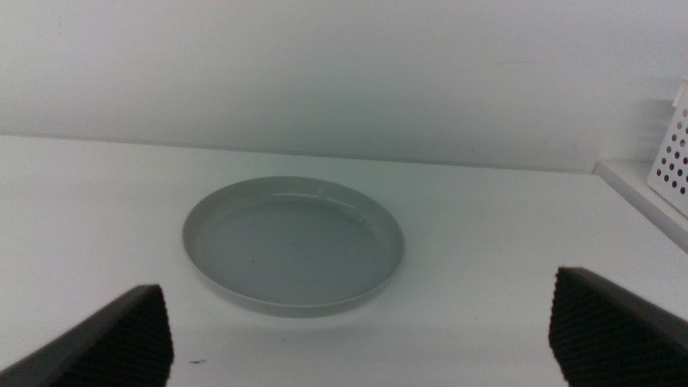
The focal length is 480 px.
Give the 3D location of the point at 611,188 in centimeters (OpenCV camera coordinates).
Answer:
(35.0, -0.9, 62.2)

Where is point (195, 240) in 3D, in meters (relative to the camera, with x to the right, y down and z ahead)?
(-0.121, 0.038, 0.415)

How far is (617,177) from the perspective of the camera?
2.081ft

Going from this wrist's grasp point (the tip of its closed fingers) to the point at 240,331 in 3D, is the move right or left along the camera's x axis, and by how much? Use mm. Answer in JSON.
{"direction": "left", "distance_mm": 74}

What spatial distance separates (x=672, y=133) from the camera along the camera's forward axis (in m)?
0.557

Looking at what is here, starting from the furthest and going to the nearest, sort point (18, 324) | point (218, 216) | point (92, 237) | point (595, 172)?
1. point (595, 172)
2. point (218, 216)
3. point (92, 237)
4. point (18, 324)

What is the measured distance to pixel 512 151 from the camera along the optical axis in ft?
2.209

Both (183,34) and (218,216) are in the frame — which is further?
(183,34)

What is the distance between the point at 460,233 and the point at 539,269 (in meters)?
0.077

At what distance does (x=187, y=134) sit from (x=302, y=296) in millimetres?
333

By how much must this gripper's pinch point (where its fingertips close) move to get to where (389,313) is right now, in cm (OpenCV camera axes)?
(3.3, 5.8, 25.3)

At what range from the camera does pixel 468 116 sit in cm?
63.9

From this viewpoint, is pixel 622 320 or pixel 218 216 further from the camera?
pixel 218 216

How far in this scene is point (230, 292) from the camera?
35.1 cm

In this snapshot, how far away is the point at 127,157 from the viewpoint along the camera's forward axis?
525mm

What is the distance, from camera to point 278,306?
34.4 cm

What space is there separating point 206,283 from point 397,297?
0.489 ft

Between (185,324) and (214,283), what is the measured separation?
34 millimetres

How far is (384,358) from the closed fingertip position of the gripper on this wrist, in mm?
231

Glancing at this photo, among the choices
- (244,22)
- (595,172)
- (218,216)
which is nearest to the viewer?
(218,216)

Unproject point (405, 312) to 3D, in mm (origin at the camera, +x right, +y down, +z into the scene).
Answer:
(53, 90, 375)

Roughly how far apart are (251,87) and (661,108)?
1.796ft

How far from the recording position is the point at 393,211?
500mm

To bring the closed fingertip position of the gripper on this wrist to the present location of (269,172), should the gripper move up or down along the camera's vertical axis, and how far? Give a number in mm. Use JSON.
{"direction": "up", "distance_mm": 58}

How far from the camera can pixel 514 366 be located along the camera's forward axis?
13.50 inches

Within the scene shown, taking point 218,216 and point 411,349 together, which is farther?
point 218,216

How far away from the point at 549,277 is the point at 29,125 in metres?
0.608
